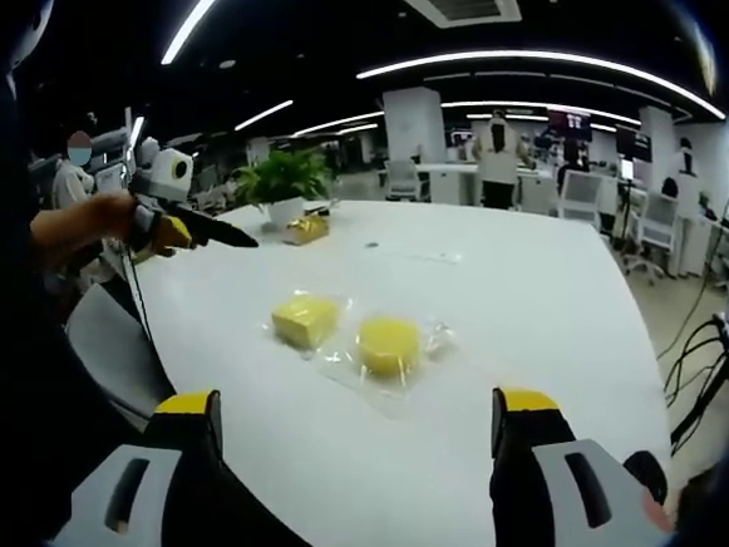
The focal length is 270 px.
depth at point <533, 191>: 253 cm.
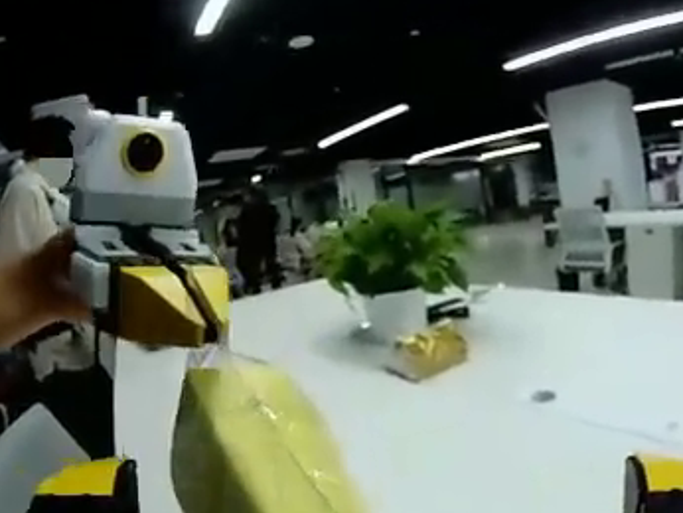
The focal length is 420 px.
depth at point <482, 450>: 47 cm.
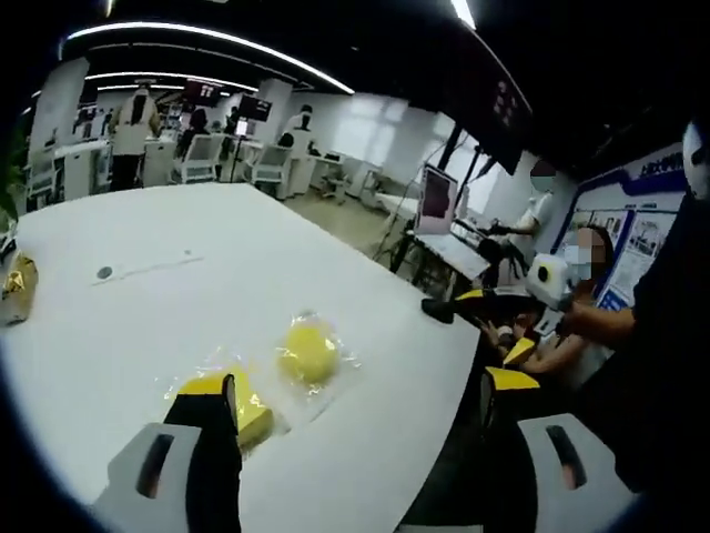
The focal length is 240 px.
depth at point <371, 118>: 475 cm.
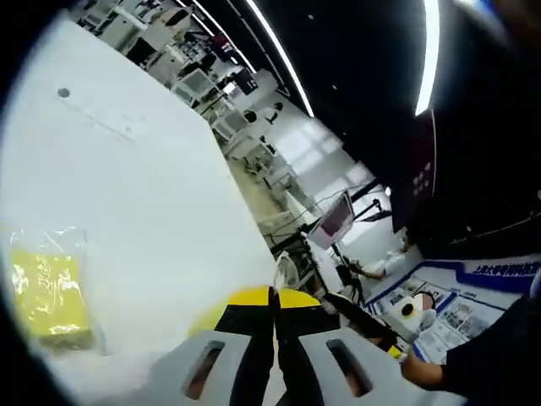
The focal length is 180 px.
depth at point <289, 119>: 576 cm.
